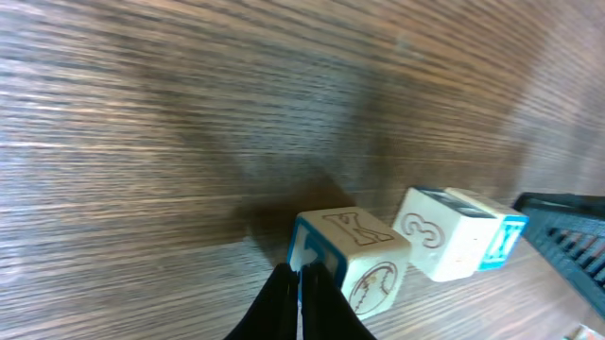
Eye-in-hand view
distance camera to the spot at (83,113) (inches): 3
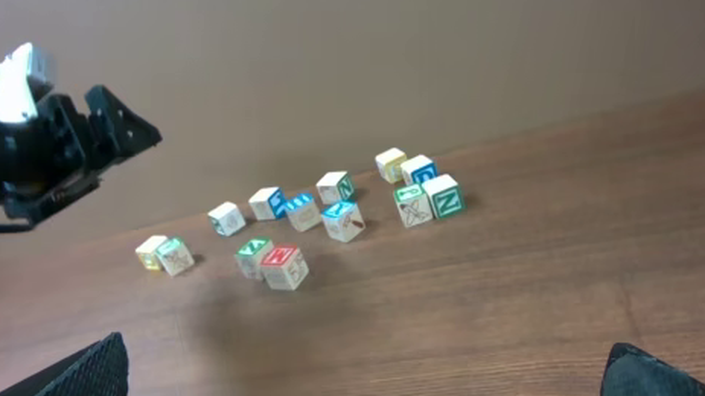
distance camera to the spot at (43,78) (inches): 17
